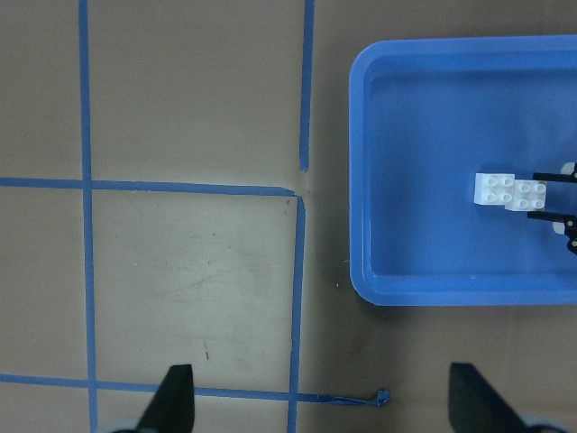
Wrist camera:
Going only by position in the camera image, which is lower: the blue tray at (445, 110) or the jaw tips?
the jaw tips
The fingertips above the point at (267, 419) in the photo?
yes
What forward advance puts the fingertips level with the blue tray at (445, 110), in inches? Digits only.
11.6
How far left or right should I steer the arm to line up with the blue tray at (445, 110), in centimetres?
15.0 right
